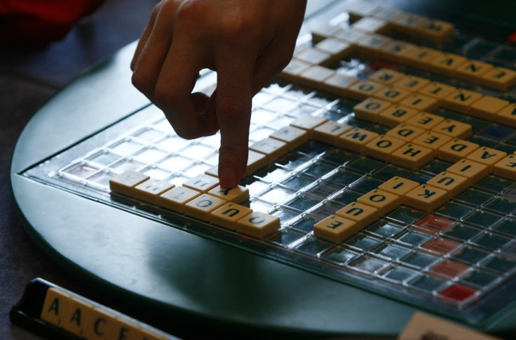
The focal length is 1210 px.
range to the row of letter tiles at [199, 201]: 64.1 cm
